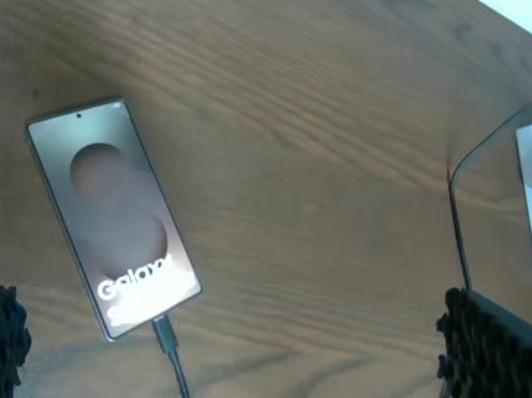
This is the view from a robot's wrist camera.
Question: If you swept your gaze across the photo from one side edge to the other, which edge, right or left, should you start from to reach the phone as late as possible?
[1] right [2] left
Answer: 1

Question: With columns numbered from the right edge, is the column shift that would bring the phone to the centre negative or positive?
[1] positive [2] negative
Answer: 2

